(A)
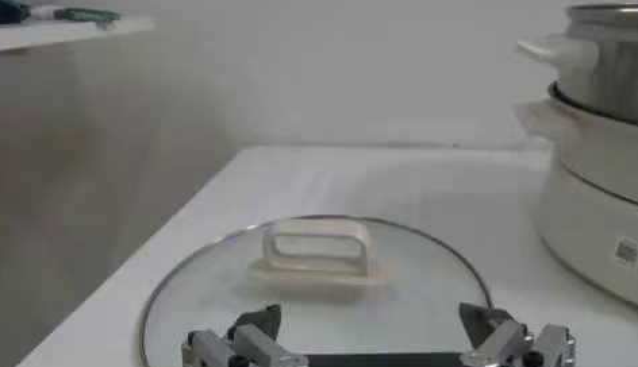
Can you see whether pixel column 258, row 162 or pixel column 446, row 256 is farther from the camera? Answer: pixel column 258, row 162
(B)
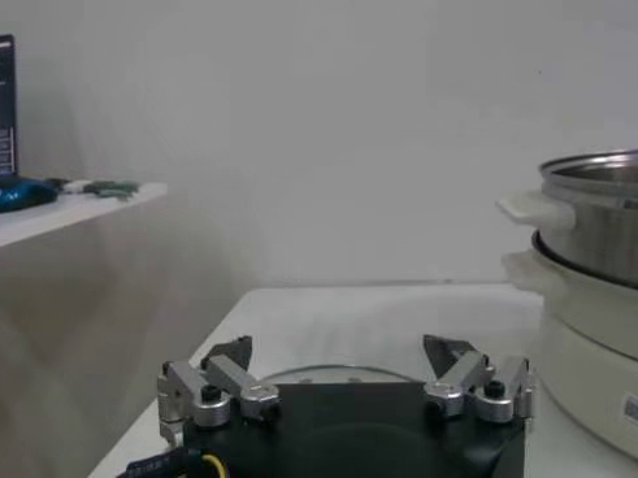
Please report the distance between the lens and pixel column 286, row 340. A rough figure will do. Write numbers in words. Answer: fifty-eight centimetres
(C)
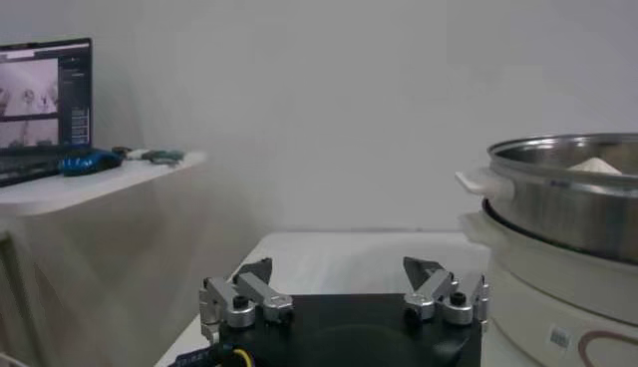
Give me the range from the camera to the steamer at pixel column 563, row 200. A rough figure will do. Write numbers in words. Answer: twenty-nine centimetres
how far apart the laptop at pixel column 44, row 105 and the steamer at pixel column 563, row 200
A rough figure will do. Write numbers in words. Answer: ninety-three centimetres
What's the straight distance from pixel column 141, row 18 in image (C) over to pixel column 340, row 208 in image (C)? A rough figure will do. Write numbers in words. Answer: sixty-two centimetres
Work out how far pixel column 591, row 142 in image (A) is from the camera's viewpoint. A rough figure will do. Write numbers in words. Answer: thirty-three centimetres
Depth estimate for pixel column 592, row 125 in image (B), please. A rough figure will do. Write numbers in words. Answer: sixty-three centimetres
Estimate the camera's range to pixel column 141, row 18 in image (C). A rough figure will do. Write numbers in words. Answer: seventy-three centimetres
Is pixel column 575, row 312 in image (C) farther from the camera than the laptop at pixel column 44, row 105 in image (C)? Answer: no
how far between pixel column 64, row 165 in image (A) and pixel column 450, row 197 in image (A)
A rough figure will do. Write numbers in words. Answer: seventy-three centimetres
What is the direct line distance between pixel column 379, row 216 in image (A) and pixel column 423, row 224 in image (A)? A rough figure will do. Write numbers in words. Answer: five centimetres
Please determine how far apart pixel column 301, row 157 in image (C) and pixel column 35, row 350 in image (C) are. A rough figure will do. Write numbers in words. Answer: one hundred eight centimetres
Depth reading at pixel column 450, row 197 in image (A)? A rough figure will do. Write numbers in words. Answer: fifty-five centimetres
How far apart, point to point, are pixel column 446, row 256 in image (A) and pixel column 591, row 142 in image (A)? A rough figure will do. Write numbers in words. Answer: sixteen centimetres
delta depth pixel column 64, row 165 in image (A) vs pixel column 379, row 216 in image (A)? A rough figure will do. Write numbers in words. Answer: thirty-six centimetres
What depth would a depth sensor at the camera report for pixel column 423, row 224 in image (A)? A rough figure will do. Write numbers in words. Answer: forty-nine centimetres
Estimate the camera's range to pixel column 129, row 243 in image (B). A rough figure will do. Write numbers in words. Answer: eighty-two centimetres
